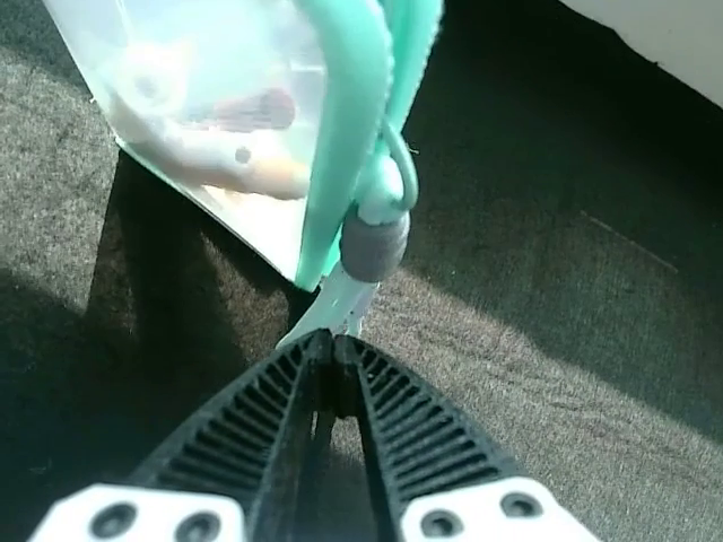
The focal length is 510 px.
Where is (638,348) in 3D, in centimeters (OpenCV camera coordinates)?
(16.7, 5.0, 30.5)

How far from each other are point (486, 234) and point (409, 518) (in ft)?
0.79

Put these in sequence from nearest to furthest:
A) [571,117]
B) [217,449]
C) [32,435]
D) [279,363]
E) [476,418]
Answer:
[217,449] < [279,363] < [32,435] < [476,418] < [571,117]

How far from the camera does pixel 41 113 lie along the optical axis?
24.2cm

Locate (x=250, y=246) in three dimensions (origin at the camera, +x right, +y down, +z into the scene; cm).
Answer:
(-5.2, -0.8, 24.9)

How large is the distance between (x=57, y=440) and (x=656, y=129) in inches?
16.41

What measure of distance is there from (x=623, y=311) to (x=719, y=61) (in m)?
0.21

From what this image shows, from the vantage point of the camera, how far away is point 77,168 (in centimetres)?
23.9

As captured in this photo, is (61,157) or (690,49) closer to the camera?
(61,157)

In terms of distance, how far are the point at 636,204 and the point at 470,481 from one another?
0.32 meters

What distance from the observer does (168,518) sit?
0.07m

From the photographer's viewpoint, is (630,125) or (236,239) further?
(630,125)

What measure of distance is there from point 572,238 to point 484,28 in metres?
0.16

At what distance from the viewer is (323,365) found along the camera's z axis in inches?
4.89

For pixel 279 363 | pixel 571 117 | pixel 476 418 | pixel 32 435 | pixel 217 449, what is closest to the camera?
pixel 217 449

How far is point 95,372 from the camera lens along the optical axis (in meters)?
0.21

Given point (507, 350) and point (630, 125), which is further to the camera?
point (630, 125)

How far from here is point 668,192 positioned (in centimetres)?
35.9

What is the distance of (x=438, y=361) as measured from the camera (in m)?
0.26

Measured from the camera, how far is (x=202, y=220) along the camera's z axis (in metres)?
0.25

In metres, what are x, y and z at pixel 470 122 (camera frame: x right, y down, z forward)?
(0.072, -0.089, 0.324)

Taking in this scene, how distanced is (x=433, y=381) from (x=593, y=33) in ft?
1.01

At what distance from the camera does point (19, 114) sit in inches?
9.41
